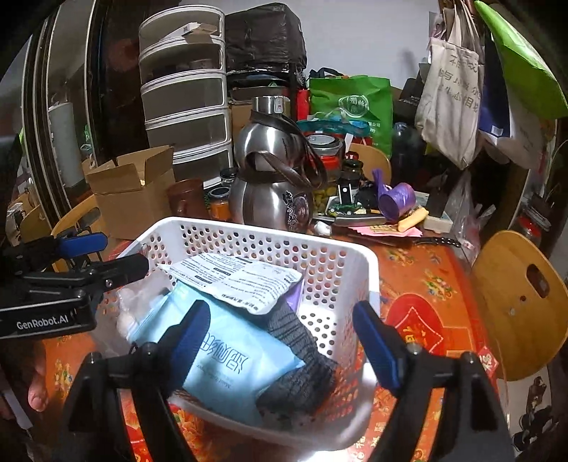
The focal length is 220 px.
- Locate a white printed packet and estimate the distance from the camera (centimetres).
- (x=234, y=281), 21.5 cm
- i need the depth for the light blue pack @ (x=231, y=363)
(Unit: centimetres) Use a full sentence.
- From the lens, the light blue pack @ (x=231, y=363) is about 16.2 cm away.
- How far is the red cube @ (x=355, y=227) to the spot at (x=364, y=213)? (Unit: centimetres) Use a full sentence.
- I don't see the red cube anywhere in the frame.
